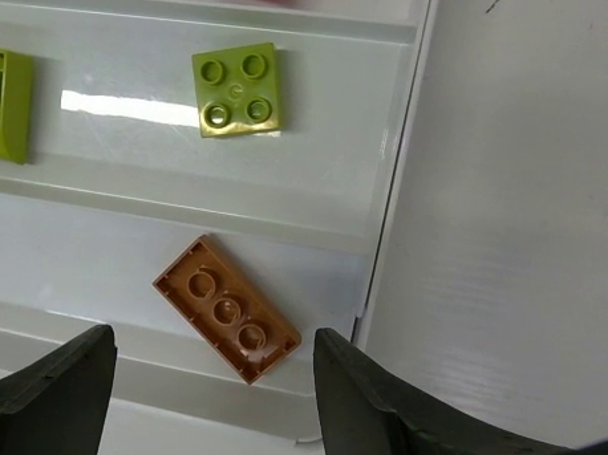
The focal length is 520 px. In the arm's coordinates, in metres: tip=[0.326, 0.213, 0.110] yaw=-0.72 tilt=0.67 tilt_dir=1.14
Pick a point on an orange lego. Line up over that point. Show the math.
Orange lego: pixel (226, 307)
Going straight down, the gripper lands at: (263, 271)
Error right in the picture: about -0.015 m
Error up in the picture: about -0.016 m
Picture right, in the arm's axes = (cos(yaw), sin(yaw)) = (cos(-0.72), sin(-0.72)) = (0.752, -0.659)
Picture up, in the arm's axes = (-sin(yaw), cos(yaw)) = (0.659, 0.752)
Move = error right * picture right + error up * picture up = -0.015 * (0.752, -0.659) + (-0.016) * (0.659, 0.752) = (-0.022, -0.002) m
Goal = tip + move = (0.326, 0.213) + (-0.022, -0.002) = (0.304, 0.211) m
Length of the move = sqrt((-0.022)^2 + (-0.002)^2) = 0.022 m
Lined up before moving (within 0.02 m)? 0.022 >= 0.02, so no
